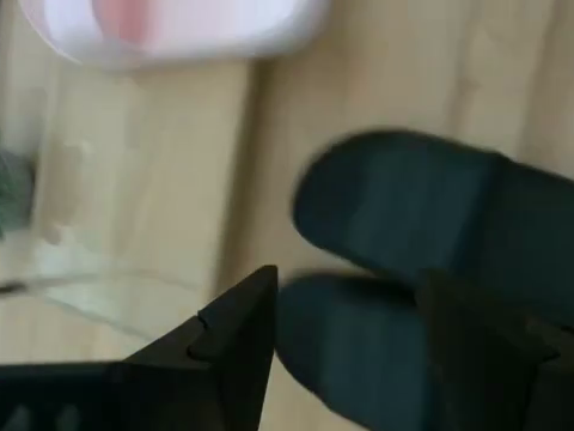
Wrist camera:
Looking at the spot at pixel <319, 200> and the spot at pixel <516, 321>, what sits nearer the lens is the spot at pixel <516, 321>.
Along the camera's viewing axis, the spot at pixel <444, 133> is 10.2in out.
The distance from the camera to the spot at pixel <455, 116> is 10.1in.
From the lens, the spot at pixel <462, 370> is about 3.1in away.
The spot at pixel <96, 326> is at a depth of 15.3in.
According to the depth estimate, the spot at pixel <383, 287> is 9.4in from the camera.
